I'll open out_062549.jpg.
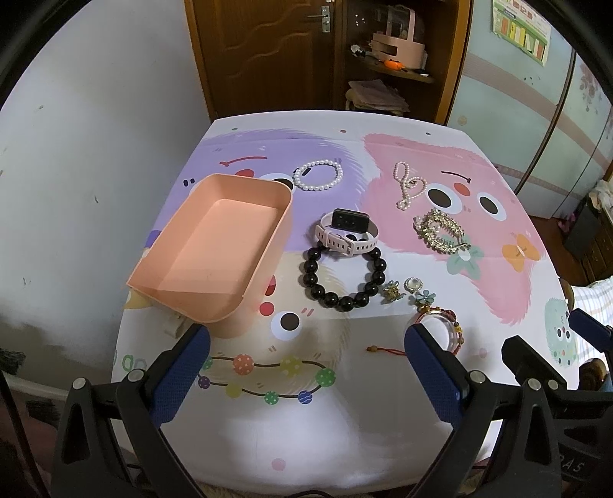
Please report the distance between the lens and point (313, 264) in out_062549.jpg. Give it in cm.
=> 24.3
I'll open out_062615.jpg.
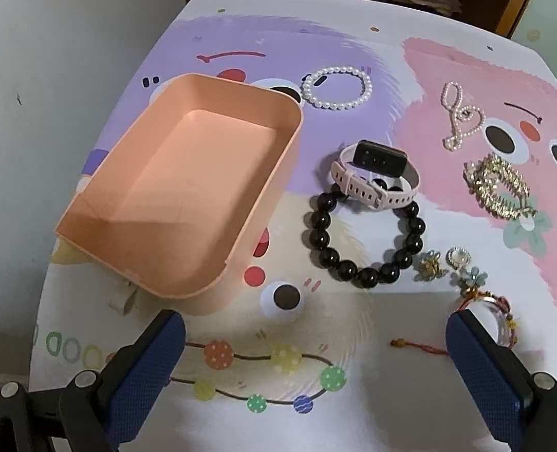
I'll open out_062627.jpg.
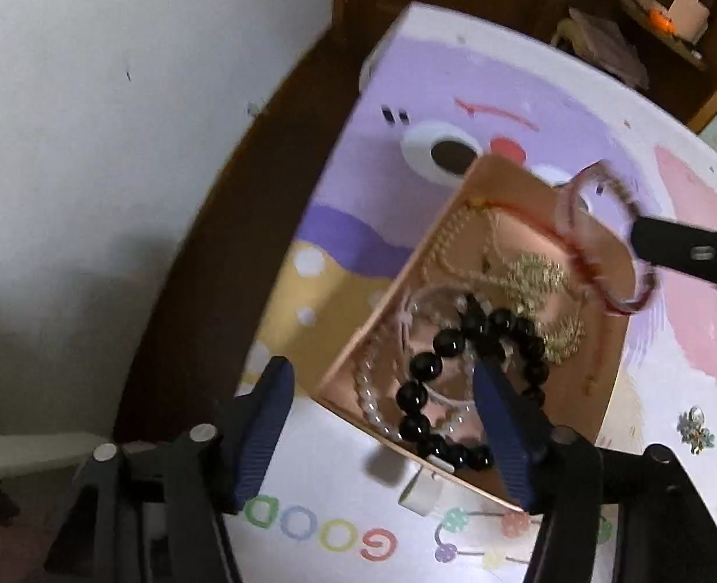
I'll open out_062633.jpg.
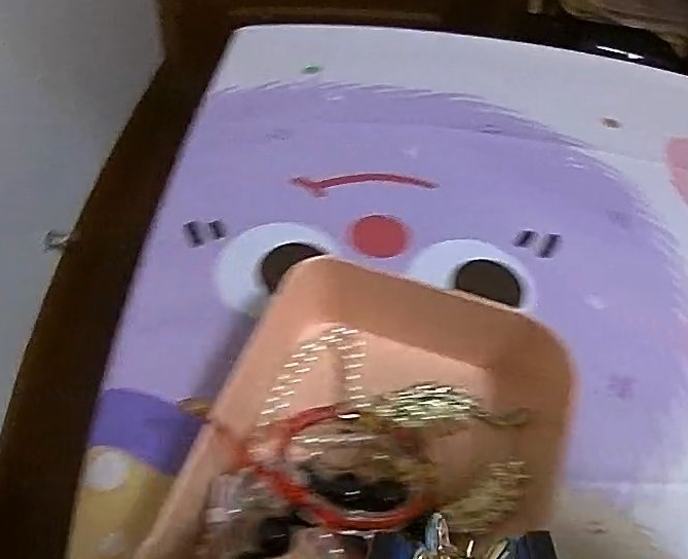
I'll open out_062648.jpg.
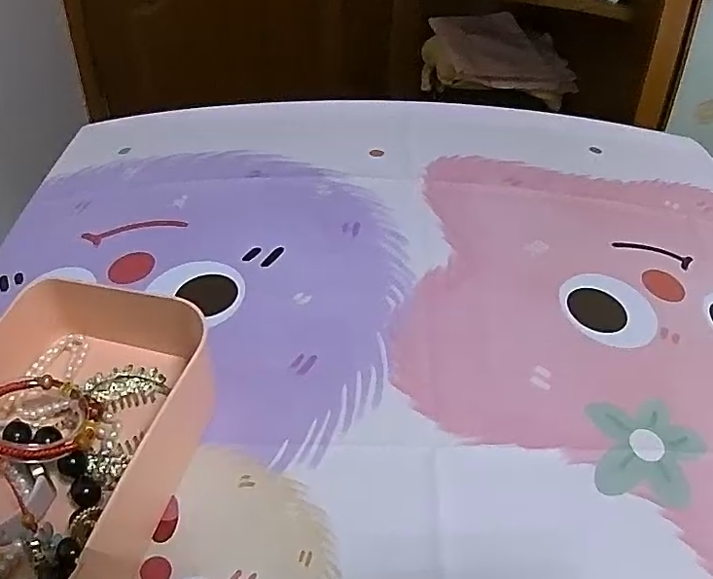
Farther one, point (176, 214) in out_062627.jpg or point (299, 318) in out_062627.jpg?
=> point (176, 214) in out_062627.jpg
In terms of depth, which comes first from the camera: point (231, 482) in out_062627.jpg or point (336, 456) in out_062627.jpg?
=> point (231, 482) in out_062627.jpg
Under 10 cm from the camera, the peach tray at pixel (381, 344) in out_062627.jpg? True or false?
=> false
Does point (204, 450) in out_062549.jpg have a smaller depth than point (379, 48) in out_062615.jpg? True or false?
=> true
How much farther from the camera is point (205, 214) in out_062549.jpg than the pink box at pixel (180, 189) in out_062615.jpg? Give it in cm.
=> 4.3
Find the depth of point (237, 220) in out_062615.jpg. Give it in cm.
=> 23.6
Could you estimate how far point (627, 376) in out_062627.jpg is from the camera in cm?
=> 19.5
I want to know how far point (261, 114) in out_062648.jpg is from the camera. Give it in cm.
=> 56.6
